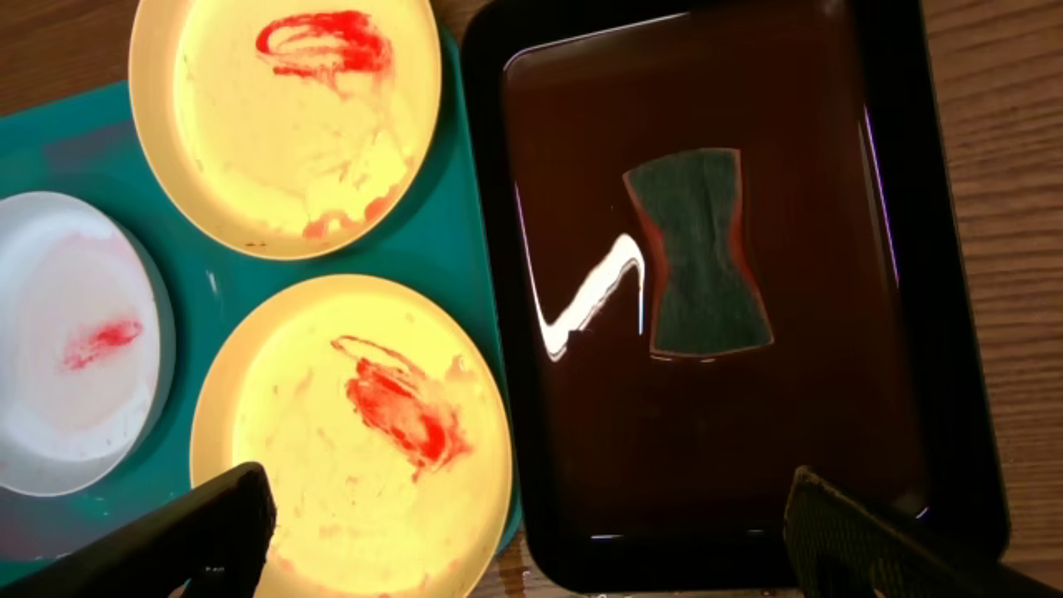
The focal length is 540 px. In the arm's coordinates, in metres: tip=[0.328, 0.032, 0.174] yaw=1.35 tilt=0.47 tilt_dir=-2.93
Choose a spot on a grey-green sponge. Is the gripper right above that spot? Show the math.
Grey-green sponge: at (701, 254)
Spot straight below the gripper: (602, 364)
Gap right in the image ≈ 0.047 m
Gap up in the image ≈ 0.055 m
Image right, in the arm's axes = (cos(yaw), sin(yaw)) = (cos(1.35), sin(1.35)) = (0.219, 0.976)
Image up, in the arm's axes = (-sin(yaw), cos(yaw)) = (-0.976, 0.219)
Move = gap right * image right + gap up * image up = 0.047 * (0.219, 0.976) + 0.055 * (-0.976, 0.219) = (-0.043, 0.058) m
New position = tip + move = (0.328, 0.032) + (-0.043, 0.058) = (0.285, 0.090) m
Length of the move = sqrt((-0.043)^2 + 0.058^2) = 0.072 m
Lined up (within 0.02 m)? 0.072 >= 0.02, so no
